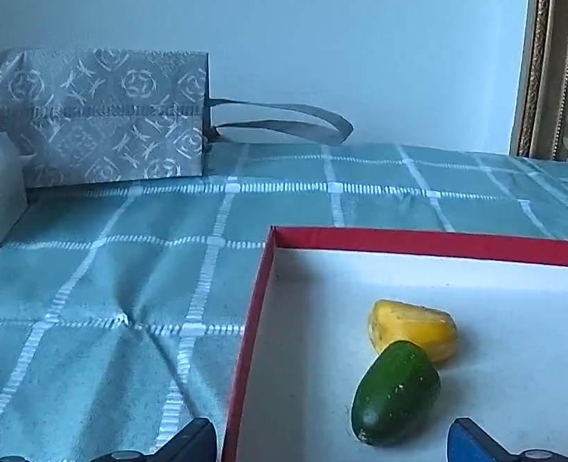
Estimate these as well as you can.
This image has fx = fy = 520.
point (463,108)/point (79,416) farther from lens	point (463,108)
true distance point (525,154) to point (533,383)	54.5 centimetres
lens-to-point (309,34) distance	68.8 centimetres
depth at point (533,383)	22.7 centimetres
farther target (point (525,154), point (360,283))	point (525,154)
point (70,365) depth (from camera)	24.1 centimetres
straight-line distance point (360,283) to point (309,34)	48.6 centimetres
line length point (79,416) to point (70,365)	4.1 centimetres
